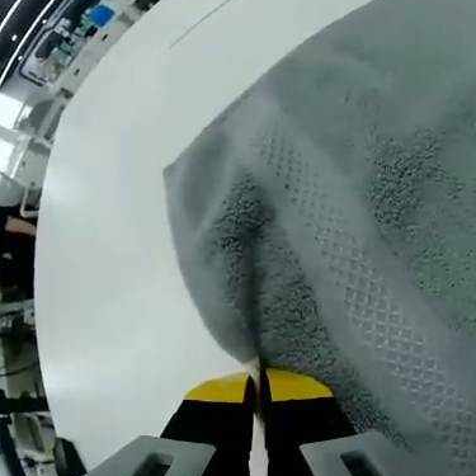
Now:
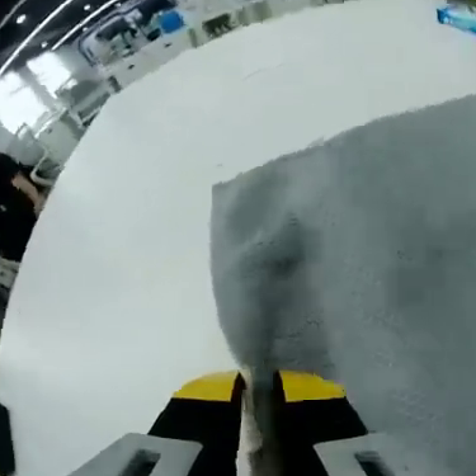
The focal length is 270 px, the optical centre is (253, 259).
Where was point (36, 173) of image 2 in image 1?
[25, 209]
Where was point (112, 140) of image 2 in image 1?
[77, 148]
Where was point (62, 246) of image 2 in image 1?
[65, 267]
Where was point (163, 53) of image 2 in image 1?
[101, 47]
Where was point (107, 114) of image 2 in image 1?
[65, 126]
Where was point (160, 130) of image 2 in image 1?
[114, 121]
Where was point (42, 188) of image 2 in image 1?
[34, 219]
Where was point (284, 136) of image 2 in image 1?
[225, 82]
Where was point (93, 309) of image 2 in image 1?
[105, 315]
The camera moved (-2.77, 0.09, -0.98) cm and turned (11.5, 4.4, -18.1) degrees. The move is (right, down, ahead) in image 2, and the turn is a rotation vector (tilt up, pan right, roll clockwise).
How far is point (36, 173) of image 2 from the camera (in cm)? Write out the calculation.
In image 1: (25, 209)
Lens distortion: too large to triangulate
Depth ≈ 132.1 cm
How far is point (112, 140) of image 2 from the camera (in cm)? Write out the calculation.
In image 1: (77, 148)
Lens distortion: too large to triangulate
Depth ≈ 45.1 cm
